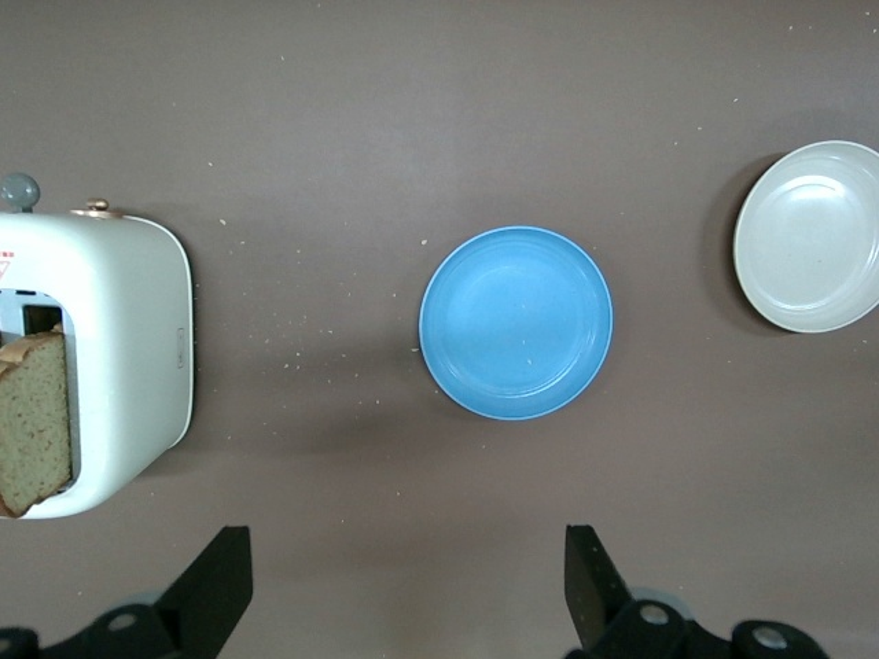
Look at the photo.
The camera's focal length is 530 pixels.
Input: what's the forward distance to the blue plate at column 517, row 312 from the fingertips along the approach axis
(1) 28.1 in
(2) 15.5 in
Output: (2)
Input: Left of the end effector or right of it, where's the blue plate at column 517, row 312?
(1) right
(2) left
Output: (1)
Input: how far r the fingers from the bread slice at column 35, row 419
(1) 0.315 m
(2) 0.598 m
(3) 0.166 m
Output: (1)
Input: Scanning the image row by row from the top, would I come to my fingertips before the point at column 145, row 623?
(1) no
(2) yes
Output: (2)
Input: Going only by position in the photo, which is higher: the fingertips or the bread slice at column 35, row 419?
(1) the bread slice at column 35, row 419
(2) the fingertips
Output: (1)
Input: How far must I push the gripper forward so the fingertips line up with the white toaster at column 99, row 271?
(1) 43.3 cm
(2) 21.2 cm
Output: (2)
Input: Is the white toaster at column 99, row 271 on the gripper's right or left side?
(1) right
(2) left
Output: (2)
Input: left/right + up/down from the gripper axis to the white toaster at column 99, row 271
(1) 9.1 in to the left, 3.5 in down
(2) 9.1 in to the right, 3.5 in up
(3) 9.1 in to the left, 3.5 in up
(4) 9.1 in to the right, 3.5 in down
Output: (3)
